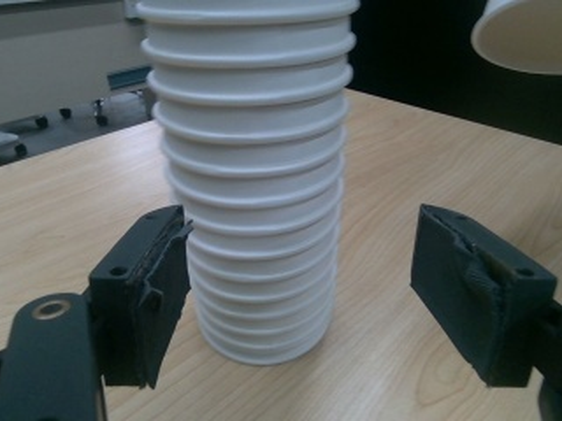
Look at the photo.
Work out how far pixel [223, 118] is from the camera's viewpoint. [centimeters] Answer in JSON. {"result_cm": 14.0}
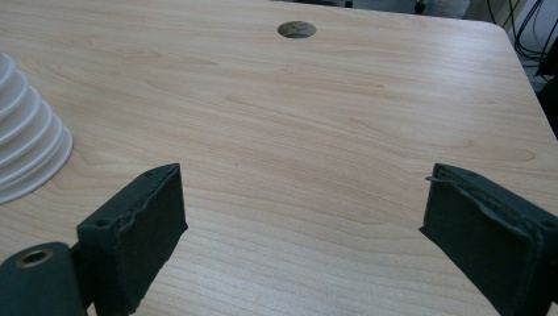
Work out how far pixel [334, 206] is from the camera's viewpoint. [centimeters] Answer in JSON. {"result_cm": 19.2}
